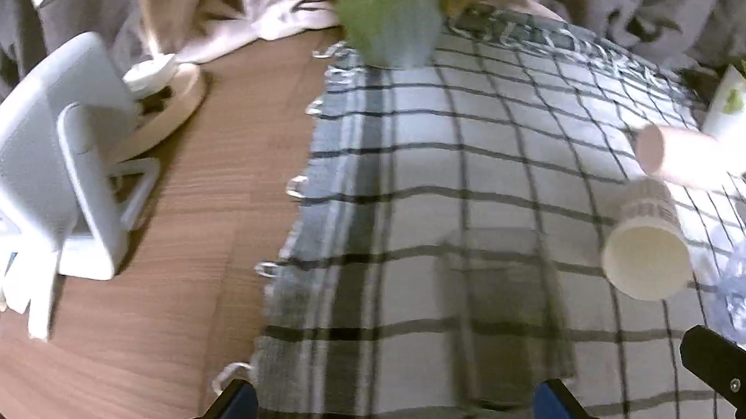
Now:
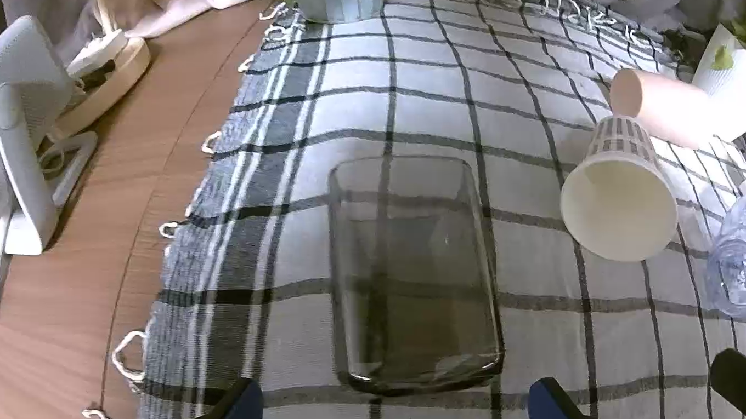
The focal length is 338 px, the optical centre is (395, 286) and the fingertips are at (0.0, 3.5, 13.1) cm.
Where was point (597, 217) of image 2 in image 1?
[630, 268]
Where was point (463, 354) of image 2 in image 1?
[535, 378]
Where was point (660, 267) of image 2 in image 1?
[676, 303]
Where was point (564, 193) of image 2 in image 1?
[606, 250]
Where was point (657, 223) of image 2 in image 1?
[676, 271]
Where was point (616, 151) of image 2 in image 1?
[648, 216]
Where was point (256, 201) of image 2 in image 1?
[356, 249]
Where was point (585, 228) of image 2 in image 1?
[620, 276]
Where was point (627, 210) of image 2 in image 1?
[653, 262]
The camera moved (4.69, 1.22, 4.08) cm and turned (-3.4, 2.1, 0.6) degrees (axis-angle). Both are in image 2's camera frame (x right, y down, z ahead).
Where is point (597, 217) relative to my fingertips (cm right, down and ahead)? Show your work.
Match in image 1: (630, 268)
Lens distortion: too large to triangulate
Estimated depth ~ 16.8 cm
Right of the camera ~ 11.7 cm
Down from the camera ~ -4.0 cm
From the fingertips = (right, down, depth) - fingertips = (11.7, -4.0, 16.8) - (0.0, 3.5, 13.1) = (11.7, -7.5, 3.7) cm
If I closed now, would that point be between the fingertips? no
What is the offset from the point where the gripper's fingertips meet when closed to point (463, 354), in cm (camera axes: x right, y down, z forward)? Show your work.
Match in image 1: (535, 378)
Lens distortion: too large to triangulate
Estimated depth ~ 16.1 cm
Right of the camera = (x - centre x) * depth / focal length = (463 - 395) * 16.1 / 338 = 3.2 cm
Down from the camera = (y - centre y) * depth / focal length = (354 - 286) * 16.1 / 338 = 3.2 cm
From the fingertips = (right, down, depth) - fingertips = (3.2, 3.2, 16.1) - (0.0, 3.5, 13.1) = (3.2, -0.3, 3.0) cm
If I closed now, would that point be between the fingertips? no
